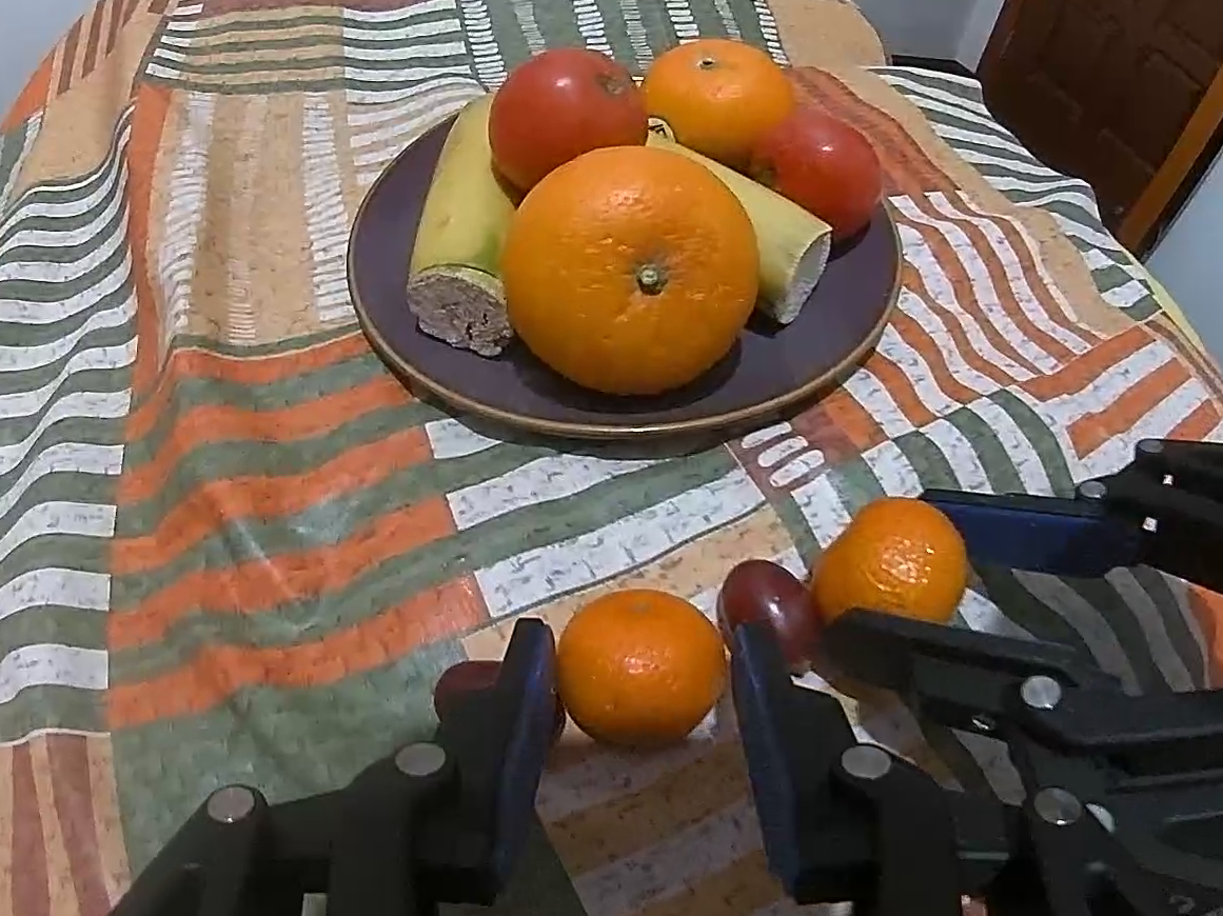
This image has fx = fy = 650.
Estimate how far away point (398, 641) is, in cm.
13.8
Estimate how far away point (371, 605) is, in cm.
14.2
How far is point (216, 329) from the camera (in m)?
0.169
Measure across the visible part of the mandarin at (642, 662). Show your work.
True size: about 3.2 cm
Endpoints: (636, 587), (649, 748)
Apparent size = sqrt((649 - 636)^2 + (748 - 587)^2) = 162 px
